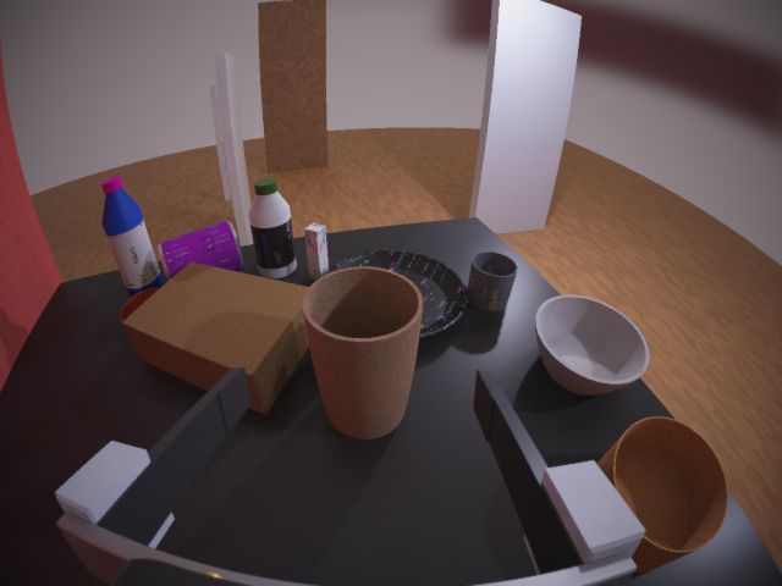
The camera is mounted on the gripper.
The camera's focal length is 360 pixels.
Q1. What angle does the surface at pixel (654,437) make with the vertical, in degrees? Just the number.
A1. 0

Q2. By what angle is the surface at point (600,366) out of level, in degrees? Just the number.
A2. 0

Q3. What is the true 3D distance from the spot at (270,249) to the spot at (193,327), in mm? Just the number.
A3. 171

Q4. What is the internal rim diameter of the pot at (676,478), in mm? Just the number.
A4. 120

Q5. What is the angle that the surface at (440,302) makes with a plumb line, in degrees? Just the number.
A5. 88

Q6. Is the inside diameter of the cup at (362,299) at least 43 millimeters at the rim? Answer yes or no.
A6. yes

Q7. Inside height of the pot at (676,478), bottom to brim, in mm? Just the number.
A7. 53

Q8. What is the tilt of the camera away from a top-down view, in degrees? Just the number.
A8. 53

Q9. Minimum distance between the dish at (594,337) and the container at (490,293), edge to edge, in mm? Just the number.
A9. 53

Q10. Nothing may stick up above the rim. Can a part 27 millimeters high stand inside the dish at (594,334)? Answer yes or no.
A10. yes

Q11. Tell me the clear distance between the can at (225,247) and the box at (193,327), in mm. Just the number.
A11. 7

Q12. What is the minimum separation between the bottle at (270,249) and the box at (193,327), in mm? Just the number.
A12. 69

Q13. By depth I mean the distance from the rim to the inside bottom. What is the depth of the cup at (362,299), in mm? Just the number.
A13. 121

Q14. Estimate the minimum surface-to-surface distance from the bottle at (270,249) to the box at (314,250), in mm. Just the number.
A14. 30

